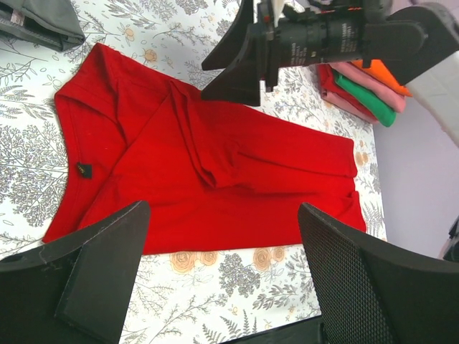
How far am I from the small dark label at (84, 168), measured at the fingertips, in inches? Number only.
8.3
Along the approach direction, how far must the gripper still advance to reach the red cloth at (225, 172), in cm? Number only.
18.2
